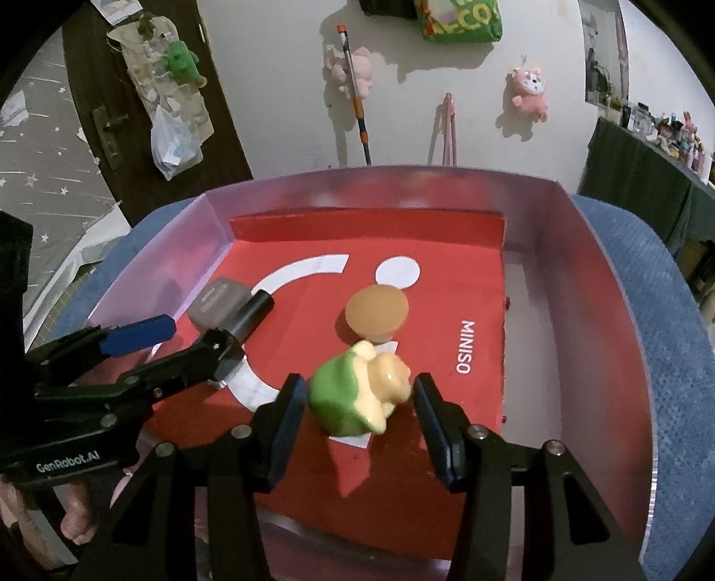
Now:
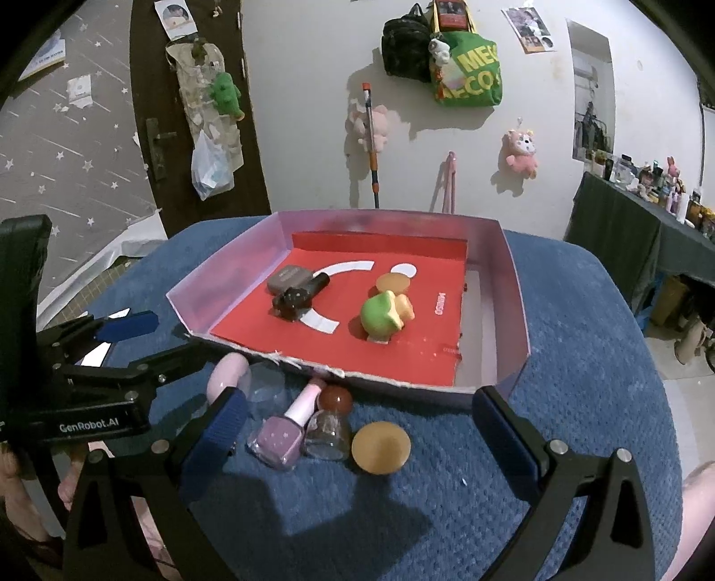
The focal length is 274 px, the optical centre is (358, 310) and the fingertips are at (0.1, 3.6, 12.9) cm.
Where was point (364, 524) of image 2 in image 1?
out of view
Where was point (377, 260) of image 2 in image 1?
[354, 253]
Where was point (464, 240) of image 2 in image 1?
[498, 213]
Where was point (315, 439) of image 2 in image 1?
out of view
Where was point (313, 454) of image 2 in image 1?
out of view
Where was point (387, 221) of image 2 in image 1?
[369, 185]
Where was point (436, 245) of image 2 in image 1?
[450, 221]
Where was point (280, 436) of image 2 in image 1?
out of view
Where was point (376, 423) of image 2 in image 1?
out of view
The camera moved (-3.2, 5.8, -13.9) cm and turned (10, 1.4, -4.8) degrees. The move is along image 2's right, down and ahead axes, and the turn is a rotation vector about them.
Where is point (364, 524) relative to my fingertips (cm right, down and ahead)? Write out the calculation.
Match in image 1: out of view, so can't triangulate
Depth ~ 13.1 cm
Right of the camera ~ 0.4 cm
Down from the camera ~ 13.2 cm
Offset = (right, down, depth) - fingertips = (0.4, 13.2, 13.1) - (0.1, 3.6, 12.9) = (0.3, 9.6, 0.2) cm
Would closing now pinch that exact spot? no
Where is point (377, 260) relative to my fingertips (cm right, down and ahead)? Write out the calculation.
Match in image 1: (354, 253)
Lens distortion: small
Without the rotation = (354, 253) rotated by (-10, -1.4, 4.8) degrees = (350, 301)
Disparity in y = 301 - 260 = 41 px
Pixels from centre = 301 - 310 = -9 px
Depth = (focal length * move down - pixels from centre * move ahead) / disparity = (274 * 5.8 - (-9) * (-13.9)) / 41 = (1589.2 - 125.1) / 41 = 1464.1 / 41 = 35.7 cm
Right of the camera = (x - centre x) * depth / focal length = (377 - 358) * 35.7 / 274 = 2.5 cm
Down from the camera = (y - centre y) * depth / focal length = (260 - 310) * 35.7 / 274 = -6.5 cm
Offset = (right, down, depth) - fingertips = (2.5, -6.5, 35.7) - (0.1, 3.6, 12.9) = (2.4, -10.1, 22.8) cm
Would closing now pinch that exact spot? no
